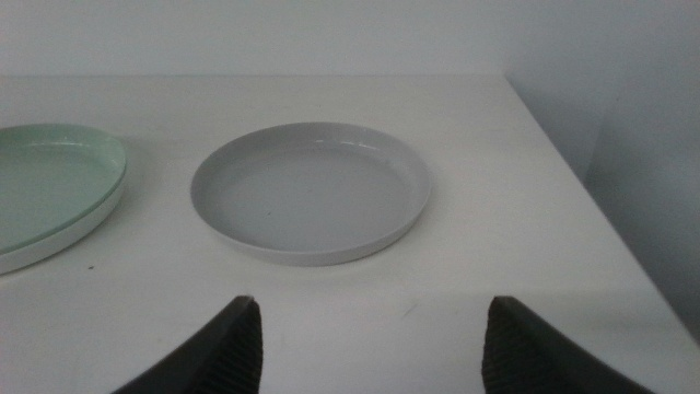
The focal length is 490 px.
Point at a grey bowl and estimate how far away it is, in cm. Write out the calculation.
Position in the image: (310, 190)
Edge pixels: (190, 194), (430, 194)
Span in pixels = 430 - 190 = 240 px
Real span ≈ 18.3 cm
Distance = focal length · real span / span in pixels = 490 · 18.3 / 240 = 37.4 cm
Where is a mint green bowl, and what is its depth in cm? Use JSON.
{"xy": [49, 192], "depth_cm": 41.1}
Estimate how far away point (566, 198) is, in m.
0.40
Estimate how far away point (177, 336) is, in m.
0.29
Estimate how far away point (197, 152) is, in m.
0.47
